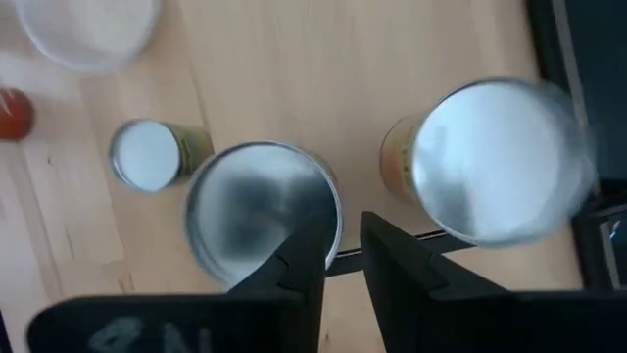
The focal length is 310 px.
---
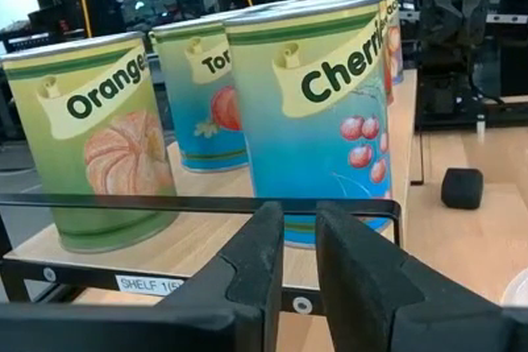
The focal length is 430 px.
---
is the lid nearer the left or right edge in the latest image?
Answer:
Left
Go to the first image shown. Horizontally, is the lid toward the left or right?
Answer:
Right
